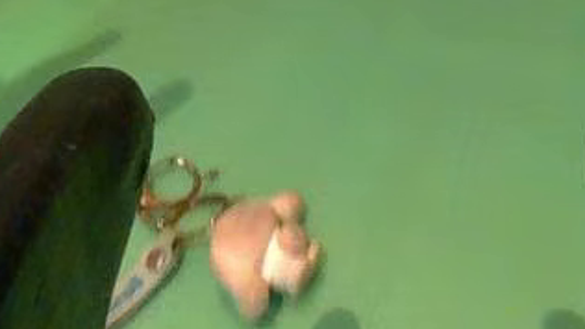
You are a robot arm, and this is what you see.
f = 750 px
Estimate the pale fob at (263, 250)'s real width, not how big it looks in the image. (Unit: centimeters)
My estimate is 3.5 centimeters.
camera to the pale fob at (263, 250) distance pls
(Unit: centimeters)
I'd say 25.7 centimeters.
